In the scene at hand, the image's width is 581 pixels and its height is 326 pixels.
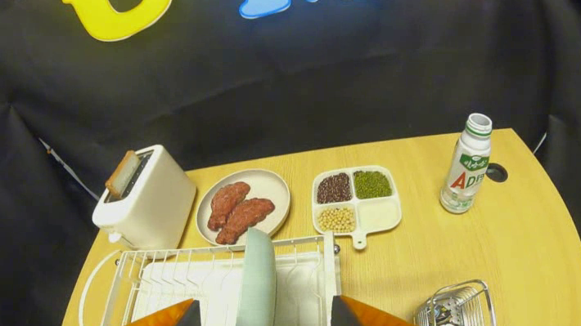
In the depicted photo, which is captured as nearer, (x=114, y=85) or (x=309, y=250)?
(x=309, y=250)

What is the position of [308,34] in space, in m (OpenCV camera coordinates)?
(0.045, -0.327, 0.528)

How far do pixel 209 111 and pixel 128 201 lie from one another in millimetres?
364

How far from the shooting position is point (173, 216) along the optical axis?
1.604ft

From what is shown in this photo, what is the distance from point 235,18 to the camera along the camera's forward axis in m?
0.499

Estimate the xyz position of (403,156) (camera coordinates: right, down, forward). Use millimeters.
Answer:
(248, -23, 558)

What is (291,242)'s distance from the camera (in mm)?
353

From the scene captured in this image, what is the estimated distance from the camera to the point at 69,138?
0.694 meters

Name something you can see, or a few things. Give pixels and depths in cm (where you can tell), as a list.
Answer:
- small wire basket (459, 308)
- white wire dish rack (146, 276)
- pale green plate (254, 305): 17.2 cm
- white toaster (145, 198): 42.1 cm
- white bottle (466, 165): 32.5 cm

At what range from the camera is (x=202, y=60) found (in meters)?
0.566

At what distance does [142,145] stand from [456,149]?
0.793 meters

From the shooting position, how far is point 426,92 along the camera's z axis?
0.602 meters

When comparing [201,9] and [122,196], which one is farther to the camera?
[201,9]

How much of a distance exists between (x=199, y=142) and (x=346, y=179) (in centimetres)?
43.6

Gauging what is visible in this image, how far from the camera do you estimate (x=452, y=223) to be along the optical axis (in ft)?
1.277

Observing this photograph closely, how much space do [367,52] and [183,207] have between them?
570 millimetres

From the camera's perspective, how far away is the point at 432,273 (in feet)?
1.072

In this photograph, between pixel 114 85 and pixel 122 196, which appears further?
pixel 114 85
